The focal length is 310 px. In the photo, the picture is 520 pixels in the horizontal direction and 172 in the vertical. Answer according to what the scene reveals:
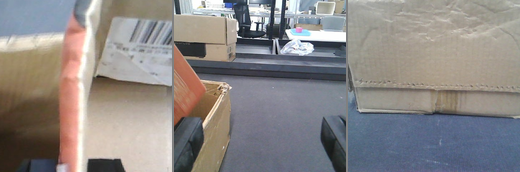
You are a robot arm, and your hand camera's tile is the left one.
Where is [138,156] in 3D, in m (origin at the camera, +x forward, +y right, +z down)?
(0.246, 0.041, 0.055)

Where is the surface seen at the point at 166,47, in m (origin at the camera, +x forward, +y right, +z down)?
(0.152, 0.038, -0.019)

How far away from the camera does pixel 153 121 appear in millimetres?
248

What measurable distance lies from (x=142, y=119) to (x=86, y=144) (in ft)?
0.16

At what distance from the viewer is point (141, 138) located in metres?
0.25

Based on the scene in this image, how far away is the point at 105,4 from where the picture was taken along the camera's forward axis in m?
0.11

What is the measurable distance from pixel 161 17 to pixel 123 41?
2.6 cm

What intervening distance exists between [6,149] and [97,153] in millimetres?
185

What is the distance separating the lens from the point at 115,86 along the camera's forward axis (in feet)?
0.75

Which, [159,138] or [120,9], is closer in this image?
[120,9]

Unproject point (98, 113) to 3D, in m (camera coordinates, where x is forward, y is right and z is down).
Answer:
(0.239, 0.009, 0.021)

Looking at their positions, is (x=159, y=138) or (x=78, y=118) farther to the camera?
(x=159, y=138)

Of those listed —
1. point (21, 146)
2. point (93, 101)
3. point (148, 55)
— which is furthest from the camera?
point (21, 146)

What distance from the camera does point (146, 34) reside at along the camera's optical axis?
14.0 cm

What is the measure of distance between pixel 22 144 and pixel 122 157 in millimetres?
178

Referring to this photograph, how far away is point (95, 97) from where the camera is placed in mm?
236

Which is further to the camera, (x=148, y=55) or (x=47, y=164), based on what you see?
(x=148, y=55)

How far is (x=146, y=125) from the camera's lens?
9.77 inches

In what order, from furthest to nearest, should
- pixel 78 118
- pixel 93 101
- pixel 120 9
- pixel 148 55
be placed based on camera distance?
pixel 93 101
pixel 148 55
pixel 120 9
pixel 78 118

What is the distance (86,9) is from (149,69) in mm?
94

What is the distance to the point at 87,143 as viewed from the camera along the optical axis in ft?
0.78

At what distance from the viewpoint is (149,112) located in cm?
24.6

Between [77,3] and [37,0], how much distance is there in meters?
0.48
